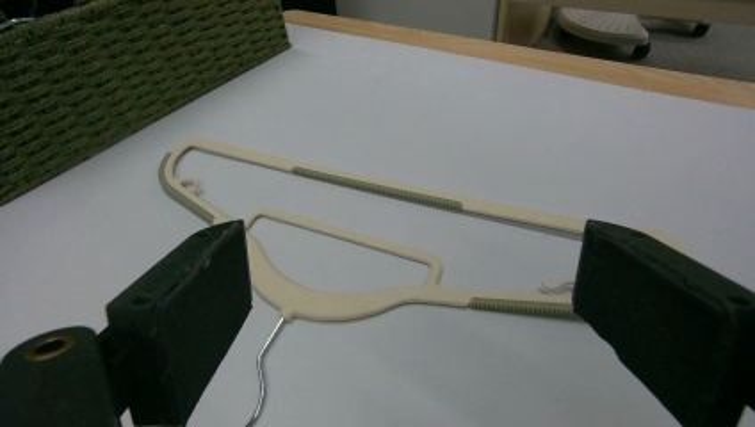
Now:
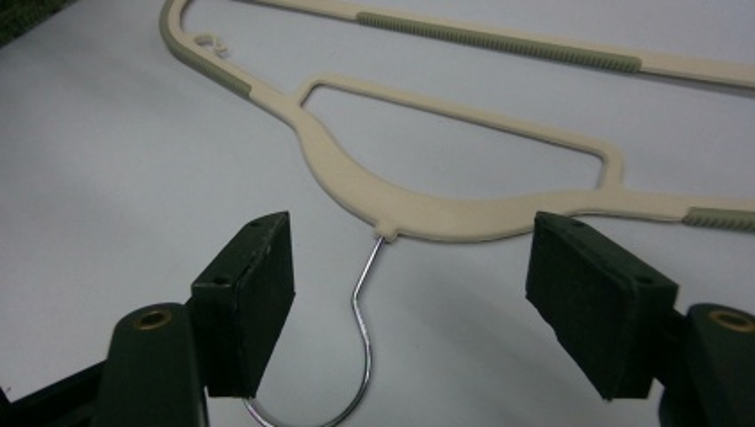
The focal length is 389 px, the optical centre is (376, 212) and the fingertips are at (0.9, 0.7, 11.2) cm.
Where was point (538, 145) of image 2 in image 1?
[393, 258]
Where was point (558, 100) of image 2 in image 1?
[410, 228]
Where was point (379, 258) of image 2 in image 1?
[280, 332]
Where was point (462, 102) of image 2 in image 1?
[350, 229]
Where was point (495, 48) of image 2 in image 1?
[378, 193]
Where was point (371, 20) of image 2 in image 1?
[301, 172]
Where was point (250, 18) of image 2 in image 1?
[222, 169]
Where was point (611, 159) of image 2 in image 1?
[434, 266]
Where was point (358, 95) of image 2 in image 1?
[285, 223]
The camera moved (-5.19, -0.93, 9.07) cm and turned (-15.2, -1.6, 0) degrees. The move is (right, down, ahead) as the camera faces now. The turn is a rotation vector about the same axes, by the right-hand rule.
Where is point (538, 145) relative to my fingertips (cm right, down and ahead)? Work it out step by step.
Match in image 1: (393, 258)
Lens distortion: small
Corrected for the turn = (393, 258) rotated by (15.2, 1.6, 0) degrees = (404, 154)
Parallax in x = 404 - 538 = -134 px
Pixels from centre = 404 - 376 = 28 px
Depth = (focal length * move right - pixels from centre * move ahead) / parallax = (389 * (-5.19) - 28 * 9.07) / (-134) = (-2018.91 - 253.96) / (-134) = -2272.87 / (-134) = 17.0 cm
Right of the camera = (x - centre x) * depth / focal length = (538 - 376) * 17.0 / 389 = 7.1 cm
Down from the camera = (y - centre y) * depth / focal length = (145 - 212) * 17.0 / 389 = -2.9 cm
Offset = (right, down, depth) - fingertips = (7.1, -2.9, 17.0) - (0.9, 0.7, 11.2) = (6.2, -3.6, 5.8) cm
Would closing now pinch that exact spot? no
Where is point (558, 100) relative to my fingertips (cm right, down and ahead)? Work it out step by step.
Match in image 1: (410, 228)
Lens distortion: small
Corrected for the turn = (410, 228) rotated by (15.2, 1.6, 0) degrees = (422, 123)
Parallax in x = 422 - 558 = -136 px
Pixels from centre = 422 - 376 = 46 px
Depth = (focal length * move right - pixels from centre * move ahead) / parallax = (389 * (-5.19) - 46 * 9.07) / (-136) = (-2018.91 - 417.22) / (-136) = -2436.13 / (-136) = 17.9 cm
Right of the camera = (x - centre x) * depth / focal length = (558 - 376) * 17.9 / 389 = 8.4 cm
Down from the camera = (y - centre y) * depth / focal length = (100 - 212) * 17.9 / 389 = -5.2 cm
Offset = (right, down, depth) - fingertips = (8.4, -5.2, 17.9) - (0.9, 0.7, 11.2) = (7.5, -5.9, 6.7) cm
Would closing now pinch that exact spot? no
